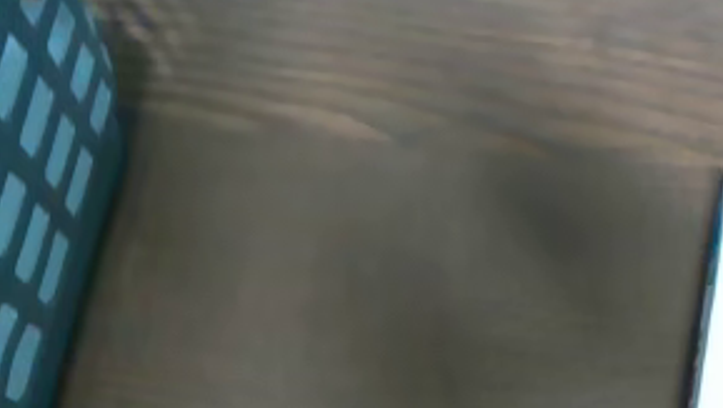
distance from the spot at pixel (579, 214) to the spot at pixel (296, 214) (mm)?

~125 millimeters.

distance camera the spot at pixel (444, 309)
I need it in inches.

~13 inches.

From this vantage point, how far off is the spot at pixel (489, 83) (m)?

~0.39 meters.

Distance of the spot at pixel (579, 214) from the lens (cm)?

~35 centimeters.

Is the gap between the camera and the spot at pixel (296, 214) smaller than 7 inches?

No.

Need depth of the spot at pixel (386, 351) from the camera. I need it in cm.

~33 centimeters.

